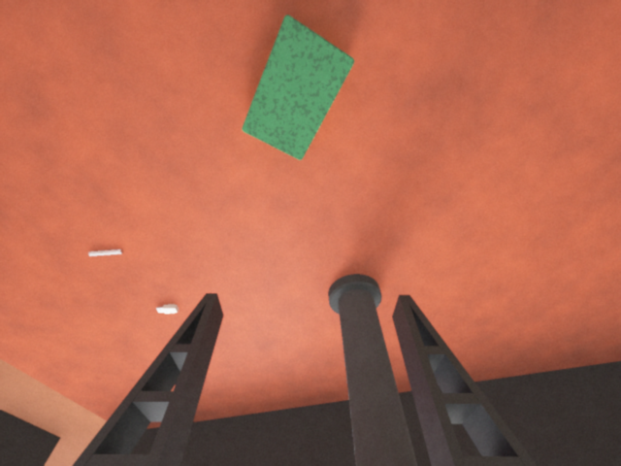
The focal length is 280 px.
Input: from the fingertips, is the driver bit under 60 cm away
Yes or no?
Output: yes
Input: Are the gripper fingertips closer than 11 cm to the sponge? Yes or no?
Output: no
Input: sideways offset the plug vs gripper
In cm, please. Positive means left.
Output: 24.7
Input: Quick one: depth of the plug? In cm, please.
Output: 48.2
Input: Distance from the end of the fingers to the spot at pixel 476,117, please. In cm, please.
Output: 31.6
